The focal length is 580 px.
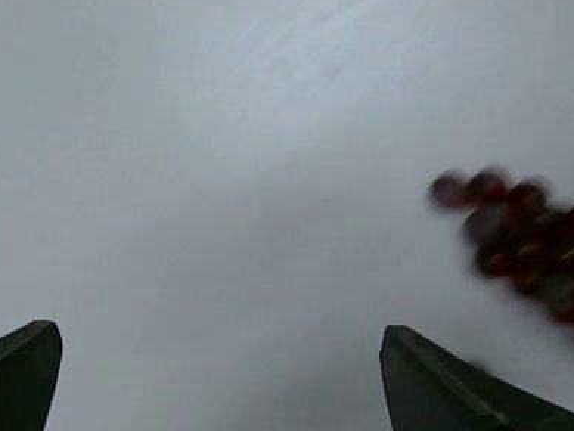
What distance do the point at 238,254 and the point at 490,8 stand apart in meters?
0.195

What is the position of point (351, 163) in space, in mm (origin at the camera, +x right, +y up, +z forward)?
(37, 30, 345)

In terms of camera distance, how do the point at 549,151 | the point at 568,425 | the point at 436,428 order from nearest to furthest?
the point at 568,425 < the point at 436,428 < the point at 549,151

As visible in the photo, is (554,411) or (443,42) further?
(443,42)

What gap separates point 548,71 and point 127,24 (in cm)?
24.1

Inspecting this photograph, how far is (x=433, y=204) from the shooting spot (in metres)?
0.341

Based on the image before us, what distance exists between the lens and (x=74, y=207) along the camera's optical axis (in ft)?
1.190

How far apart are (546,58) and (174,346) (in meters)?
0.271

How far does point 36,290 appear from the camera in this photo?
369 millimetres

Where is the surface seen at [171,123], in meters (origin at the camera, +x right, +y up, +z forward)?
(-0.070, 0.056, 0.354)

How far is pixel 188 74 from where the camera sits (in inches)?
13.83

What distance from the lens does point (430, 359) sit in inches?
4.56

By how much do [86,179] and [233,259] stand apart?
0.107 metres

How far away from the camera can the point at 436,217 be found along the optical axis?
34.1 centimetres

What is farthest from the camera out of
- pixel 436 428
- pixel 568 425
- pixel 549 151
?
pixel 549 151

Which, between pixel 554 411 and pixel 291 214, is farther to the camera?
pixel 291 214

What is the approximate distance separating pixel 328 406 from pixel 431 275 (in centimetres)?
10.2

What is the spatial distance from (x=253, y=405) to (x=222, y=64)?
0.688 ft

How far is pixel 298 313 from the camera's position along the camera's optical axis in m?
0.352

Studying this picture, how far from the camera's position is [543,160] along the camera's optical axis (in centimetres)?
33.4

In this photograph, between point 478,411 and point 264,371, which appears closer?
point 478,411

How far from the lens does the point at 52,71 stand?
360 mm

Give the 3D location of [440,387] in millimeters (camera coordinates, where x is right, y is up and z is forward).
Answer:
(28, -31, 105)
